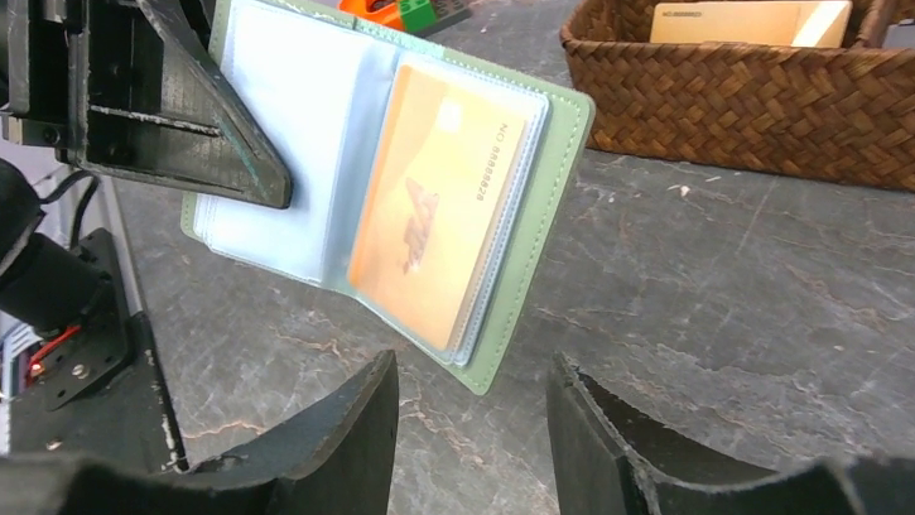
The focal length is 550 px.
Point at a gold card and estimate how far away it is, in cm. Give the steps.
Location: (452, 131)
Endpoints: (394, 317), (465, 86)
Span in the image = sqrt((465 - 394)**2 + (317 - 86)**2) = 242 px
Actual span ~ 8.3 cm
Depth = focal length * actual span / span in the image = 550 * 8.3 / 242 = 18.9 cm
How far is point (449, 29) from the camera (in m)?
0.523
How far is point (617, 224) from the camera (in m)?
0.321
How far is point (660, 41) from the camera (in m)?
0.355
